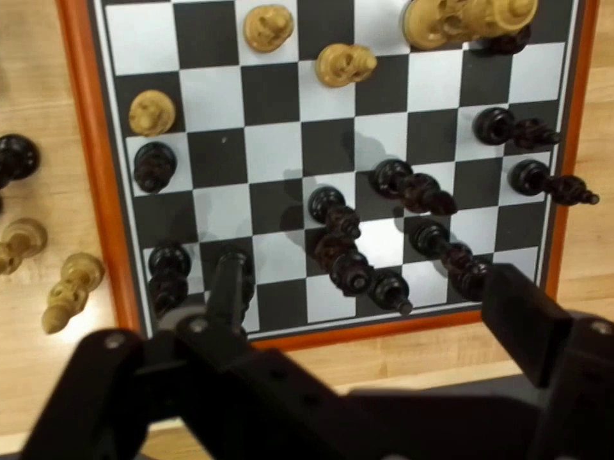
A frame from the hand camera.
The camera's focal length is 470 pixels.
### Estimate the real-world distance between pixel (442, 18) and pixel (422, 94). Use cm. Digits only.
7.1

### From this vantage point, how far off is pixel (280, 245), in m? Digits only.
0.354

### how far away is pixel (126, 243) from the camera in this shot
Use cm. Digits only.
32.8

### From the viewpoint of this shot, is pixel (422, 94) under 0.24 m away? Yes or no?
No.

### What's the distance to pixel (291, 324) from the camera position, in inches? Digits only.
14.9

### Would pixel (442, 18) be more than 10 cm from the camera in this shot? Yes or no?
Yes.

